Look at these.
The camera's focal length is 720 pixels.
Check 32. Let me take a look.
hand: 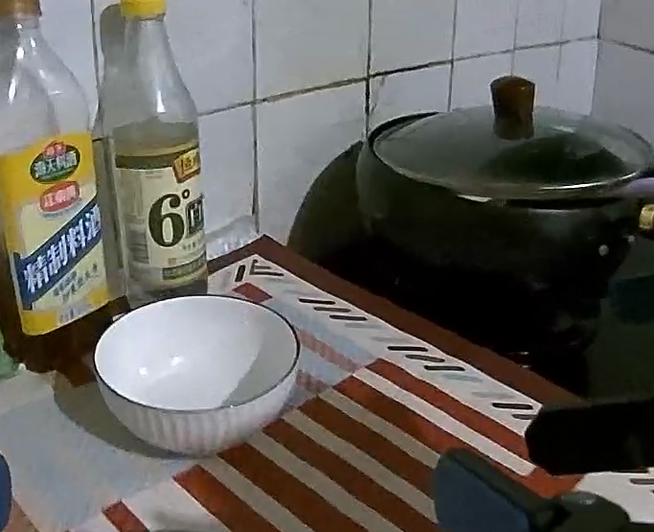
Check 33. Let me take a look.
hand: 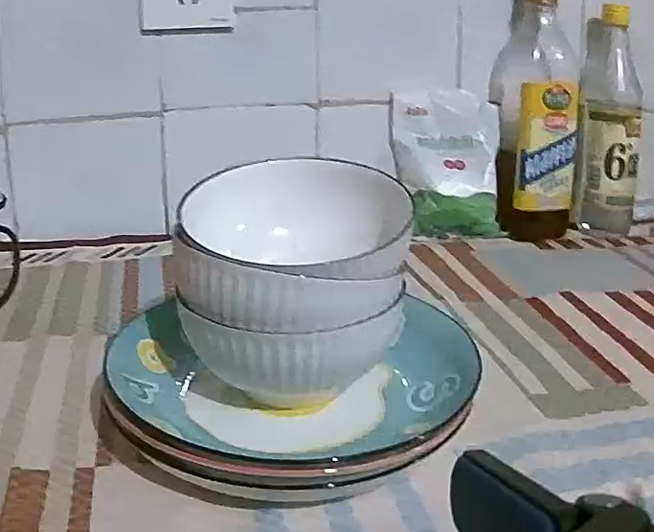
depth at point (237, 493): 0.312 metres
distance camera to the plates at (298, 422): 0.357 metres
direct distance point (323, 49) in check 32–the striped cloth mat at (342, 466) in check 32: 0.400 metres
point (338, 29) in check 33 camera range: 0.666 metres
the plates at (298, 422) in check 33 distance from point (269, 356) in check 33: 0.050 metres
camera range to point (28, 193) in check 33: 0.645 metres
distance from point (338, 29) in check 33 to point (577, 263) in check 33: 0.318 metres
